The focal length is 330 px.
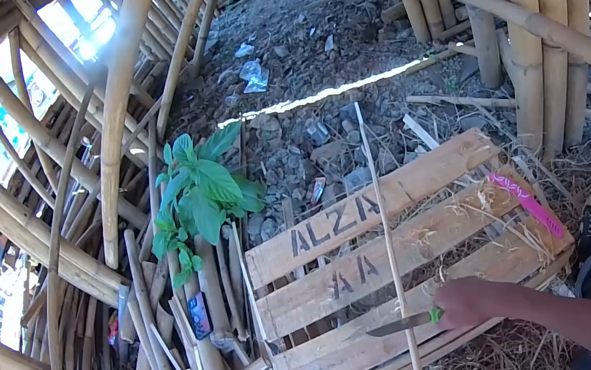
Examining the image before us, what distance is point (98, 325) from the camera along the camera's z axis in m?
1.377

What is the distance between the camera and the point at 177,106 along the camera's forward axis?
7.955 feet

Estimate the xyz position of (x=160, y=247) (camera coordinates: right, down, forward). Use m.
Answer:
(-0.562, 0.243, 1.254)

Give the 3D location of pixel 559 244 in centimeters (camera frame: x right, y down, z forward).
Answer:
(45.1, 10.5, 43.2)

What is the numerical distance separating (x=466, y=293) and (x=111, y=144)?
87.6cm

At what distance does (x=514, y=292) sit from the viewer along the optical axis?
320mm

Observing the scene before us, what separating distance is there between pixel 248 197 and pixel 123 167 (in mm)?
1126

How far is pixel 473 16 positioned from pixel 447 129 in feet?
1.536

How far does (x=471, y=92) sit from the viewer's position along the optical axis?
4.076ft

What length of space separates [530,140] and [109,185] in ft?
4.277

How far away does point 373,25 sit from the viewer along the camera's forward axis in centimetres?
184.1

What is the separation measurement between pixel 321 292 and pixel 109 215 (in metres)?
0.832

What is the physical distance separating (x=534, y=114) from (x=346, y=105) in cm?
92.0

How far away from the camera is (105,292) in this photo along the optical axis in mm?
1224

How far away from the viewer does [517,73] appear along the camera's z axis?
0.678m

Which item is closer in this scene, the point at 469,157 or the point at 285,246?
the point at 469,157

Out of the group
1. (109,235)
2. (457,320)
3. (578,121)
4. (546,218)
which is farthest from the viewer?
(109,235)

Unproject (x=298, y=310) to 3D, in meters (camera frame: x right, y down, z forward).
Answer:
(-0.002, 0.237, 0.601)

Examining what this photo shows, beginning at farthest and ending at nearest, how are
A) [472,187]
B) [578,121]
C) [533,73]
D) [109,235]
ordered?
1. [109,235]
2. [578,121]
3. [533,73]
4. [472,187]

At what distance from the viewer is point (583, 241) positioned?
0.554 metres

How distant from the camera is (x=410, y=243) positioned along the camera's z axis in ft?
1.884

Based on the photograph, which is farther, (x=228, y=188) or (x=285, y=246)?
(x=228, y=188)

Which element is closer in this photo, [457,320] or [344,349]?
[457,320]
